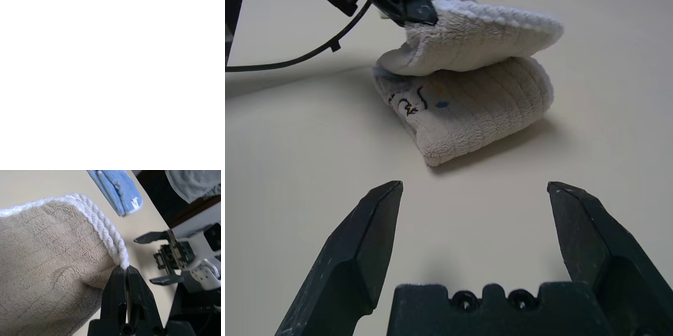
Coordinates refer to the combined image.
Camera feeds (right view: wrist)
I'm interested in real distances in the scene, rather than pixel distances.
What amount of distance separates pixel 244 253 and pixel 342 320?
0.468ft

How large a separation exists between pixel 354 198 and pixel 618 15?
584 mm

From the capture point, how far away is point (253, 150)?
240 millimetres

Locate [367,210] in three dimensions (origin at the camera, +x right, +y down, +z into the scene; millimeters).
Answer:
(-28, 15, 98)

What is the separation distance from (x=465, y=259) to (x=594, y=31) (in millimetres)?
454

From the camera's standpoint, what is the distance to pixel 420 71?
0.729 feet

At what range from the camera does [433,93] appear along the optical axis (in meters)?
0.255

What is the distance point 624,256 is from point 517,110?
179 millimetres

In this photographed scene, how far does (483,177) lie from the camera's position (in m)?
0.221

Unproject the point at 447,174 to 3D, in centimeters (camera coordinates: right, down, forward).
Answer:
(0.2, 0.5, 22.4)

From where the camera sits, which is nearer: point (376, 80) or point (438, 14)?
point (438, 14)

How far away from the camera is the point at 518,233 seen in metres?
0.188

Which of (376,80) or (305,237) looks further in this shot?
(376,80)

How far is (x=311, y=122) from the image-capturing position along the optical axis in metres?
0.268

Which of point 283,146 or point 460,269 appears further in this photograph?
point 283,146

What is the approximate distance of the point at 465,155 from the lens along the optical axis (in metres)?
0.238

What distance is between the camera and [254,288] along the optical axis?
0.162 metres

